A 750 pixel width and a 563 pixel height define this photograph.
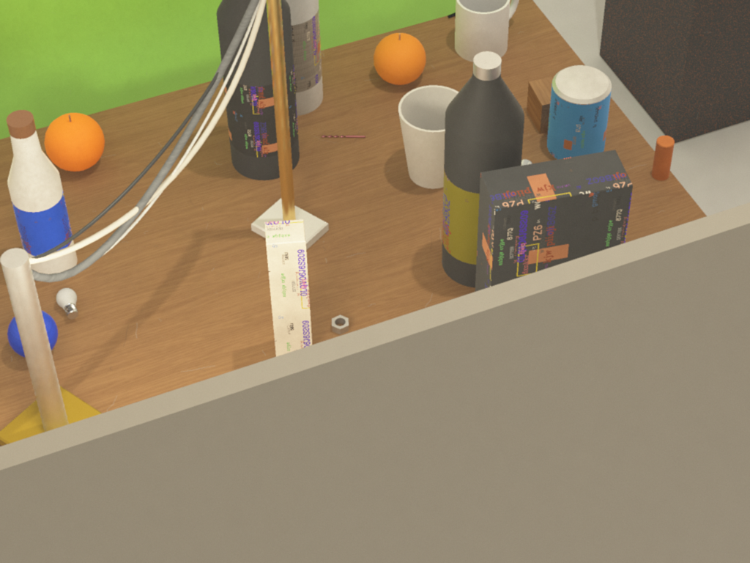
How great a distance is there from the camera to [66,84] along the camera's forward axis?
2247 mm

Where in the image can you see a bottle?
[37, 196]

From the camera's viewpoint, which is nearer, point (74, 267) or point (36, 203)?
point (74, 267)

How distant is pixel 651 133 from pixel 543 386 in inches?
78.43

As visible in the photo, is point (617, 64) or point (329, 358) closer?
point (329, 358)

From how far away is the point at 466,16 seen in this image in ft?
7.211

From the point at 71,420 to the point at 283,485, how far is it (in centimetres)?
59.7

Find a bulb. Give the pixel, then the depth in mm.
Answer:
(68,302), 1924 mm

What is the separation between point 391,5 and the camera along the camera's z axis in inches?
93.86

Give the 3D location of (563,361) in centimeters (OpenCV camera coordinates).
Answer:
(15.1, 6.4, 131.1)

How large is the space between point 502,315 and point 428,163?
32.25 inches

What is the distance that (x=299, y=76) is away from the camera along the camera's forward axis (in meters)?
2.128

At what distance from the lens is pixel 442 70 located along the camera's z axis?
87.99 inches

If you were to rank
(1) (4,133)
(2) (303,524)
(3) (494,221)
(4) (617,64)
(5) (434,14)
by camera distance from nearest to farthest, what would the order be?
1. (2) (303,524)
2. (3) (494,221)
3. (1) (4,133)
4. (5) (434,14)
5. (4) (617,64)

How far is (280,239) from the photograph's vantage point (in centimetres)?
174.7

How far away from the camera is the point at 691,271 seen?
1.297m

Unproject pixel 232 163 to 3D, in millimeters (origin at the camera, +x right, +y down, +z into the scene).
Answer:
(-183, -151, 2112)

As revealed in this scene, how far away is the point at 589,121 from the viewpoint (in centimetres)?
204.4

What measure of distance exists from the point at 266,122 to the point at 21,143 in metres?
0.323
